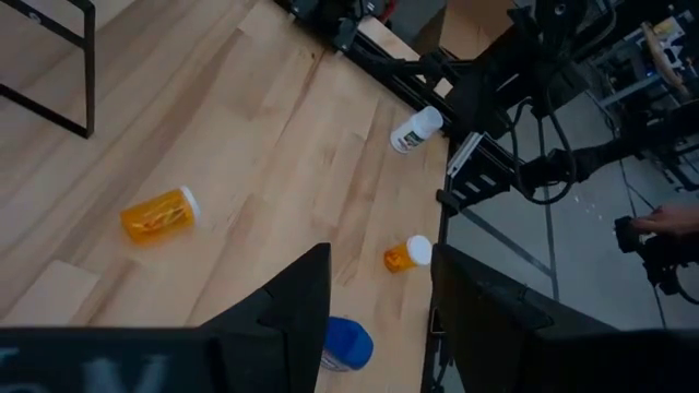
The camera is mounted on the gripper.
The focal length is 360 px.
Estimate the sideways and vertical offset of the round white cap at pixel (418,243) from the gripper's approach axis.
Move the gripper 87 millimeters right and 185 millimeters down.
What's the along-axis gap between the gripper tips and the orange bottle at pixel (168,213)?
249 millimeters or so.
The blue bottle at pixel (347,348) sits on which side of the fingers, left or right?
For the blue bottle at pixel (347,348), it's left.
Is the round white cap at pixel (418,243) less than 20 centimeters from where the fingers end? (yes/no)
no
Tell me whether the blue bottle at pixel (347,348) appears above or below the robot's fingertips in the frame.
In the frame, the blue bottle at pixel (347,348) is below the robot's fingertips.
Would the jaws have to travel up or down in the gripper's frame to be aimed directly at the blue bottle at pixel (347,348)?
In gripper coordinates, the vertical direction toward the blue bottle at pixel (347,348) is down.
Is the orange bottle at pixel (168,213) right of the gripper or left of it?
From what I can see, left.
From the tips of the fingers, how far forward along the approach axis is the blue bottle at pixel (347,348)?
About 200 millimeters, forward only.
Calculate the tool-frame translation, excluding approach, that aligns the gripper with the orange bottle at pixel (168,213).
Aligning the claw with the orange bottle at pixel (168,213) in the gripper frame takes 205 millimeters left and 85 millimeters down.
